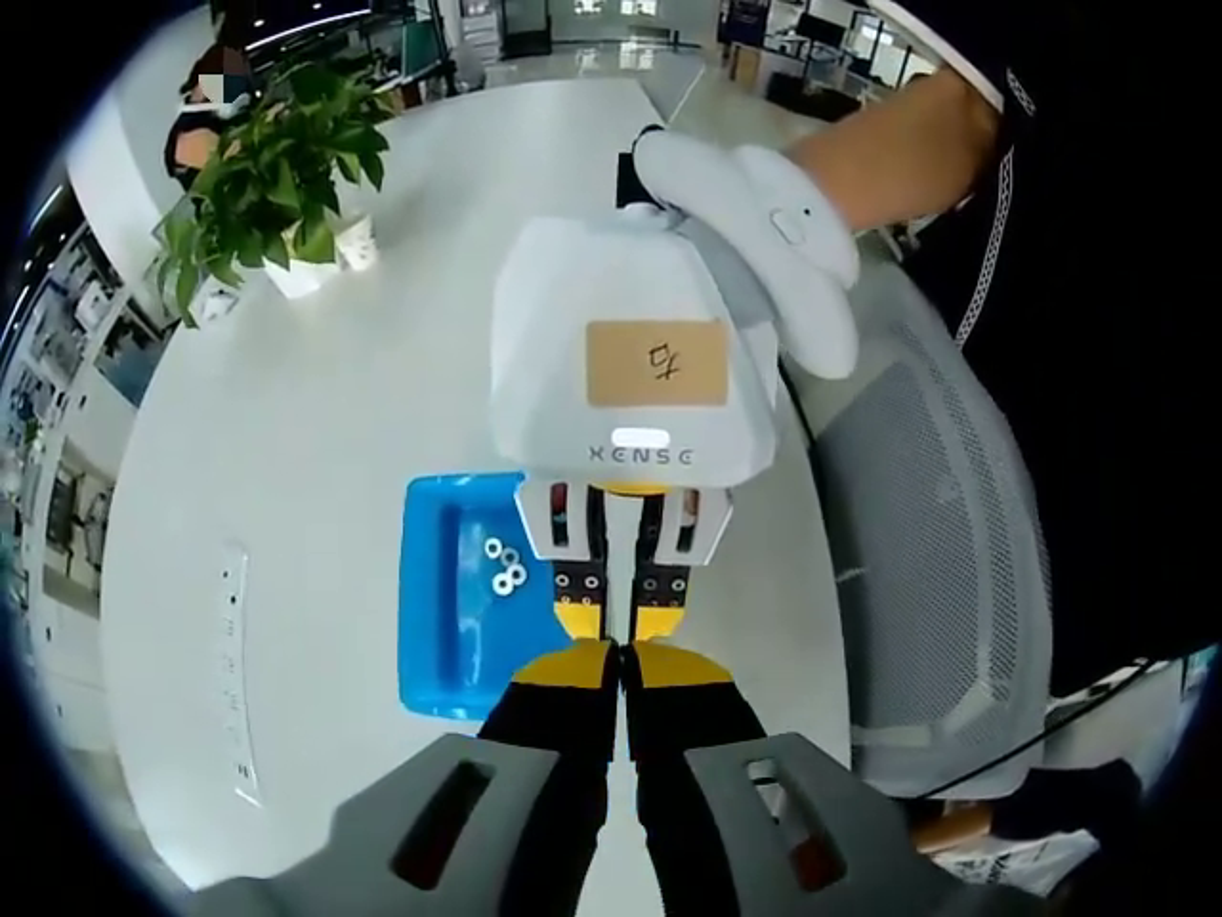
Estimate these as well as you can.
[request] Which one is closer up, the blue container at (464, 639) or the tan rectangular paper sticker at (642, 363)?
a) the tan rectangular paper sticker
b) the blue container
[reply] a) the tan rectangular paper sticker
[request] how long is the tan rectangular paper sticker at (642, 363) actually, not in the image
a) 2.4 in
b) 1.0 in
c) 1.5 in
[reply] b) 1.0 in
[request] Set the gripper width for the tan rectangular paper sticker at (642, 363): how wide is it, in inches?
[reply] 0.6 in
